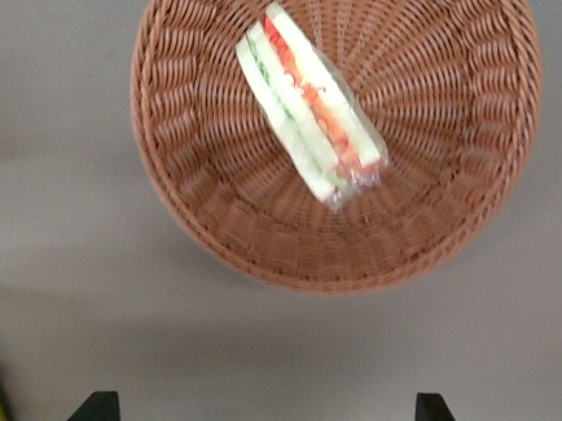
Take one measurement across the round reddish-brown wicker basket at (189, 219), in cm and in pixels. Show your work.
Actual span ~ 28.9 cm
Edges: (131, 107), (538, 107)
Apparent span = 538 - 131 = 407 px
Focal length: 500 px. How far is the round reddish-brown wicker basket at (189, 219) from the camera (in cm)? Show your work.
Depth = focal length * actual span / apparent span = 500 * 28.9 / 407 = 35.5 cm
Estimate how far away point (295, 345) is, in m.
0.50
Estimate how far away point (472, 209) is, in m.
0.39
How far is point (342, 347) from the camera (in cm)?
50.2
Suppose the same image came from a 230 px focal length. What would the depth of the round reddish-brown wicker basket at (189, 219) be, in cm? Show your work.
Depth = focal length * actual span / apparent span = 230 * 28.9 / 407 = 16.3 cm
